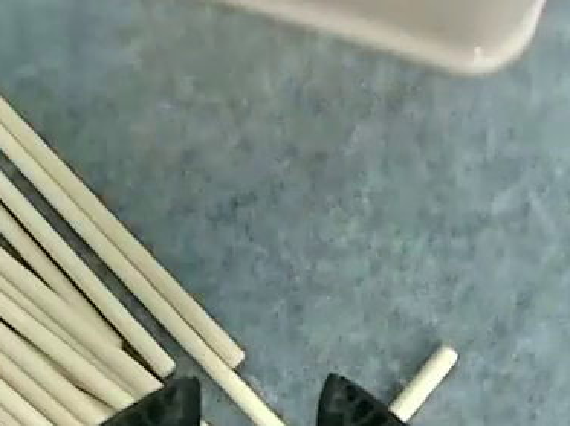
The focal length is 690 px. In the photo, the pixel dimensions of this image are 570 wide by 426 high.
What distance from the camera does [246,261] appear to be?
0.195 metres

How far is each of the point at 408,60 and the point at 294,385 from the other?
0.100m

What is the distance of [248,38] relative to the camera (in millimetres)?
214

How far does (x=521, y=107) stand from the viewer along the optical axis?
0.202 metres

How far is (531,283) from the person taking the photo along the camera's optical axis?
0.188 metres

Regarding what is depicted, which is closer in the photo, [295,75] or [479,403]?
[479,403]

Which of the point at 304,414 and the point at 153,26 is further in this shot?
the point at 153,26

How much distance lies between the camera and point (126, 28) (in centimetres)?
21.8

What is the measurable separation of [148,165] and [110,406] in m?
0.071

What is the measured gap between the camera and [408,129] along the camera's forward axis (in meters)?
0.202

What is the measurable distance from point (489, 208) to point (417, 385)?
0.053 meters

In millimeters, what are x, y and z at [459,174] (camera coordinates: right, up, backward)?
(49, 10, -197)

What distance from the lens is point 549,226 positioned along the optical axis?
19.2 centimetres

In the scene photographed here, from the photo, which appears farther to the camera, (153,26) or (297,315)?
(153,26)

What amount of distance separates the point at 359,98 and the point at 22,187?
0.104 metres

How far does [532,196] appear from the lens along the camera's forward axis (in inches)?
7.65

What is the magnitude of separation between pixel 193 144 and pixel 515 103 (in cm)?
9.3

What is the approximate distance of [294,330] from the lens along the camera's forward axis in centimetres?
18.8

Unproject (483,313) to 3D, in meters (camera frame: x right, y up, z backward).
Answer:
(0.053, -0.027, -0.186)

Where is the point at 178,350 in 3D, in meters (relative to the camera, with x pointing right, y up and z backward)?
(-0.030, -0.038, -0.188)

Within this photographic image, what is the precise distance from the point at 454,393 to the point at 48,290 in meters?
0.115
